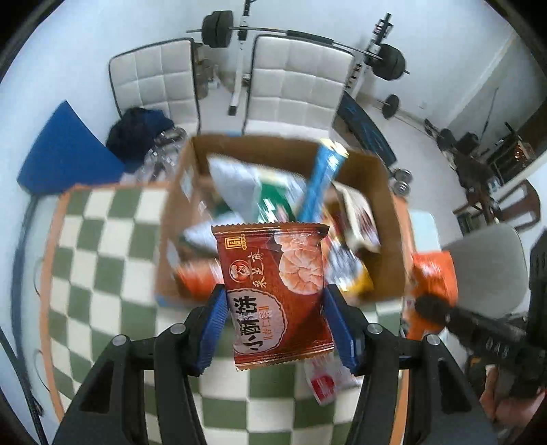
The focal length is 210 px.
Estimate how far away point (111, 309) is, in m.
0.28
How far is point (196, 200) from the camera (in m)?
0.36
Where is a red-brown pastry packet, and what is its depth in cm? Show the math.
Pixel: (274, 291)
Edge pixels: (228, 298), (323, 282)
Size in the image = sqrt((323 - 228)^2 + (298 - 282)^2) = 96 px
Actual size: about 5.4 cm
Distance from the camera = focal length * actual size / size in the image = 210 * 5.4 / 96 = 11.8 cm
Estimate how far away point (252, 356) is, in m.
0.11
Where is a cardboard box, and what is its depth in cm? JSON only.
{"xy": [390, 219], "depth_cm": 30.4}
